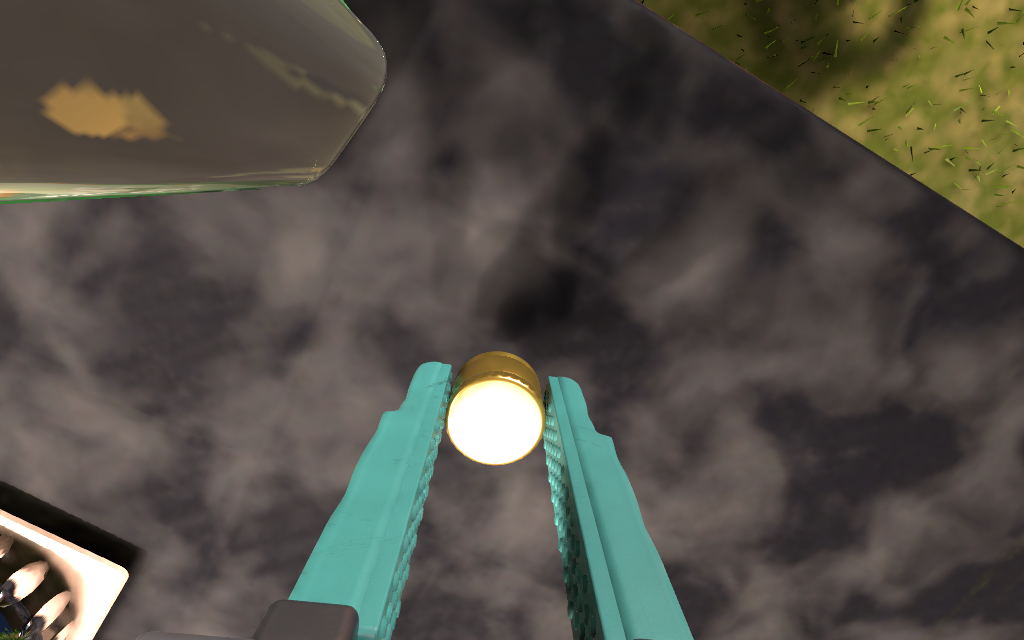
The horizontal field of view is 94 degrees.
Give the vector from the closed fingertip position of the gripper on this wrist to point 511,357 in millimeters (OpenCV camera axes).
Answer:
(5, -12, -2)

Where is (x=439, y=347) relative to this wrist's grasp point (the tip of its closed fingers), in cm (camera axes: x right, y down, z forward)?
(-2.5, -1.3, 3.3)

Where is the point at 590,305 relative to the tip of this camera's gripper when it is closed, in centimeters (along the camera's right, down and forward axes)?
(3.7, -3.1, 2.9)

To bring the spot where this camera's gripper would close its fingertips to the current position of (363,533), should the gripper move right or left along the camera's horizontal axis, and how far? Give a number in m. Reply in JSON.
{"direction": "left", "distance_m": 0.021}

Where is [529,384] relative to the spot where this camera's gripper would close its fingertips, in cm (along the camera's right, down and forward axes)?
(1.1, -0.5, -1.8)

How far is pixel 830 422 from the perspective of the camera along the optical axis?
212mm

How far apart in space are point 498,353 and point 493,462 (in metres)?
0.036

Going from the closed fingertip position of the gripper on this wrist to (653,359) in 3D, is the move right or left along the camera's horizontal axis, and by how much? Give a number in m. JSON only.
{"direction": "right", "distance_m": 0.065}

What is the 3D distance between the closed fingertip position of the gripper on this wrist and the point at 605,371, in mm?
58

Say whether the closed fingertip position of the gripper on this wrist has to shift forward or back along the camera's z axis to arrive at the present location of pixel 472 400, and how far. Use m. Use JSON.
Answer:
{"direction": "back", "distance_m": 0.020}

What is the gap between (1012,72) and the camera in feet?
2.846

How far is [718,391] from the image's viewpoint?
0.207 m

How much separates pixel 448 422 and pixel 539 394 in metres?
0.030

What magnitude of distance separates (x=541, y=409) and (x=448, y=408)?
29mm

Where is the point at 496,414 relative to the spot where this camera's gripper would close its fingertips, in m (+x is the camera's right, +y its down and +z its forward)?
(0.000, 0.004, -0.019)

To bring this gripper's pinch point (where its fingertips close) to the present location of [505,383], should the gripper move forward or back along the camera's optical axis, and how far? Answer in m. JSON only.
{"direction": "back", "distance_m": 0.022}

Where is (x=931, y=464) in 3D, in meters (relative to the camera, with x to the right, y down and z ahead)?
(0.192, 0.066, 0.219)

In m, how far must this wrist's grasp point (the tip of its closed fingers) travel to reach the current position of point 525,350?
0.038

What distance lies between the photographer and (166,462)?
0.214m

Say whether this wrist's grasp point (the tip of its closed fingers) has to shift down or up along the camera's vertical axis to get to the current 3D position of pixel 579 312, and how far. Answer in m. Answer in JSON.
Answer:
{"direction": "up", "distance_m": 0.028}
